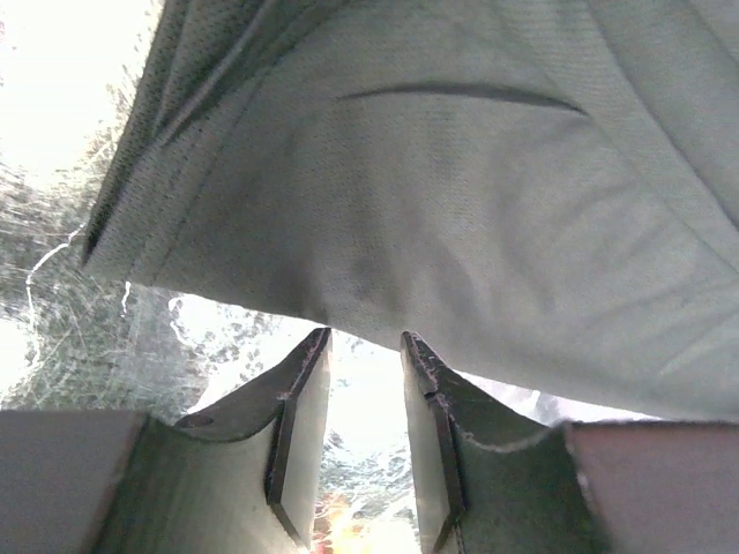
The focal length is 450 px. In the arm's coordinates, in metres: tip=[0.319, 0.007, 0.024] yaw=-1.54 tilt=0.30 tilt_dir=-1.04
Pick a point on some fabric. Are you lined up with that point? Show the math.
Fabric: pixel (499, 179)
Spot straight below the gripper: (355, 311)
Offset right in the image ~ 0.044 m
Offset up in the image ~ 0.047 m
Image right, in the arm's axes = (cos(yaw), sin(yaw)) = (cos(-1.54), sin(-1.54)) = (0.031, -1.000)
Image up, in the arm's axes = (-sin(yaw), cos(yaw)) = (1.000, 0.031)
Move = offset right * image right + offset up * image up = 0.044 * (0.031, -1.000) + 0.047 * (1.000, 0.031) = (0.048, -0.043) m
Goal = tip + move = (0.319, 0.007) + (0.048, -0.043) = (0.367, -0.036) m
Length of the move = sqrt(0.048**2 + (-0.043)**2) = 0.064 m
Lined up (within 0.02 m)? 0.064 >= 0.02, so no
